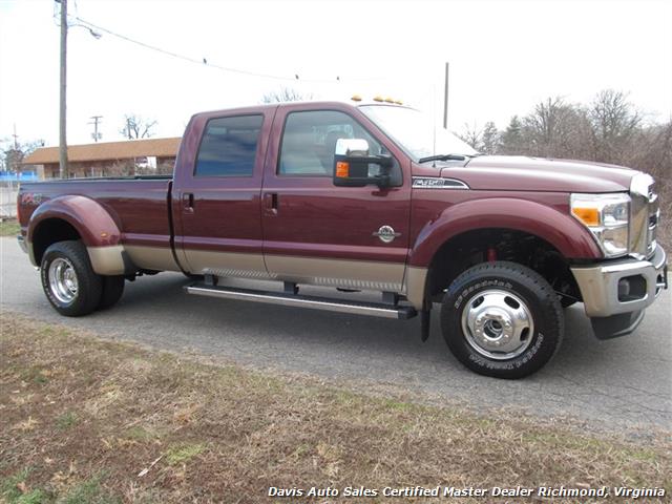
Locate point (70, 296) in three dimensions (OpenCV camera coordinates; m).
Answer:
(-2.87, 0.48, 5.73)

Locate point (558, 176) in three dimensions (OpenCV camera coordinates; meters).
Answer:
(1.45, -0.49, 3.46)

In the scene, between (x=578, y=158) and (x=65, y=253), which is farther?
(x=578, y=158)

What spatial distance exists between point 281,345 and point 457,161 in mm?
2115

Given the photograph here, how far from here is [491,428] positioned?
293 cm

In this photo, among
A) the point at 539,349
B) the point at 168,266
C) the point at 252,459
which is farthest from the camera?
the point at 168,266

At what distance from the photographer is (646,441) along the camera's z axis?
9.19 feet

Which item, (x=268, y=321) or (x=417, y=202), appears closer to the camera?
(x=417, y=202)

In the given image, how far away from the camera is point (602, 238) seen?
3.32 m

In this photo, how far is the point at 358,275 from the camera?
417 cm

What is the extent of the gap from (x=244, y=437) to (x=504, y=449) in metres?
1.38

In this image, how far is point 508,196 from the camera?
3525 mm

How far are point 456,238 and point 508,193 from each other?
50 cm

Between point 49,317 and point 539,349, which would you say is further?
point 49,317

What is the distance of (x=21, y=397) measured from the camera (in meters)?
3.57

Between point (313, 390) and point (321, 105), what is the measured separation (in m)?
2.27

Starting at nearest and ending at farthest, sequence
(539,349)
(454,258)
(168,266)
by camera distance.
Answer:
(539,349), (454,258), (168,266)

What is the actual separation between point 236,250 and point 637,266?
309 centimetres

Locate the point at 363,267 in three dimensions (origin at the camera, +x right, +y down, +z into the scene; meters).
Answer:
(0.22, 0.12, 4.10)

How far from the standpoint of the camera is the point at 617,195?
335 centimetres

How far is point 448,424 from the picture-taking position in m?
2.99

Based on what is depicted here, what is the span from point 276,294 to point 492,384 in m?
1.99

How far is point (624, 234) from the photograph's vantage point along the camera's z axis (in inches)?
133
